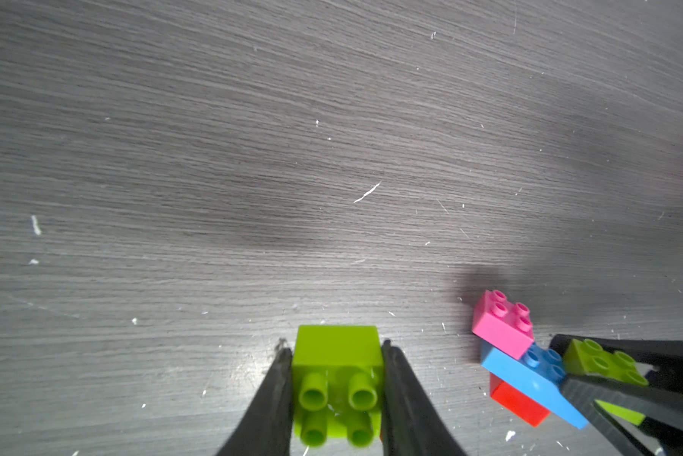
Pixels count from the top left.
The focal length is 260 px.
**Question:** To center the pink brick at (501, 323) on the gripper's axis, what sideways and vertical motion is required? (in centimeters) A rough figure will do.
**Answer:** Move 11 centimetres right and 5 centimetres down.

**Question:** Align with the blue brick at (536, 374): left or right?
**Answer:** Looks like right.

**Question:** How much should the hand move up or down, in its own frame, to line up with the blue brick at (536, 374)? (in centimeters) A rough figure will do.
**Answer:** Around 7 centimetres down, I think.

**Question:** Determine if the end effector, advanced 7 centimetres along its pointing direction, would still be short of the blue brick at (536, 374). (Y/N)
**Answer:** N

